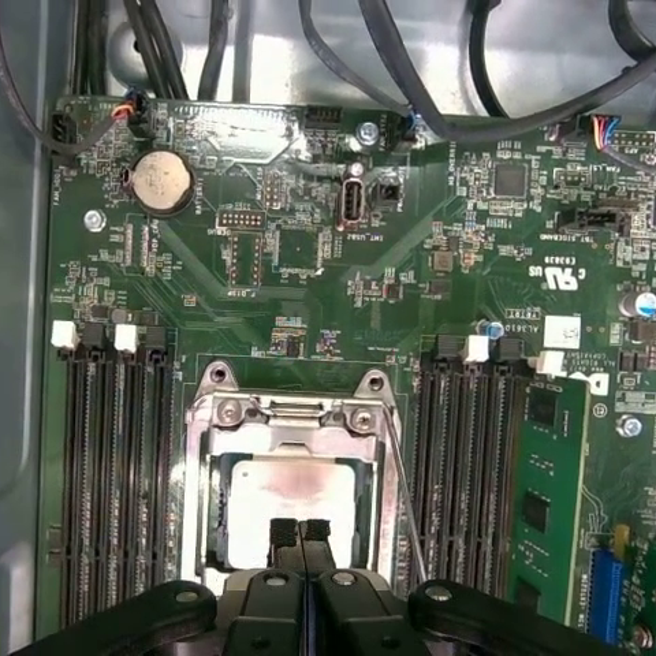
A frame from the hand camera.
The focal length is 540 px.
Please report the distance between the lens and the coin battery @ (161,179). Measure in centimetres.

18.5 cm or so.

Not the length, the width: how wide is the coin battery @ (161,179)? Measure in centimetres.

Roughly 2.2 cm.

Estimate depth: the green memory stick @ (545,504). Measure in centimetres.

17.2 cm, roughly.

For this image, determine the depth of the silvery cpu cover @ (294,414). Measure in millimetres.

188 mm or so.

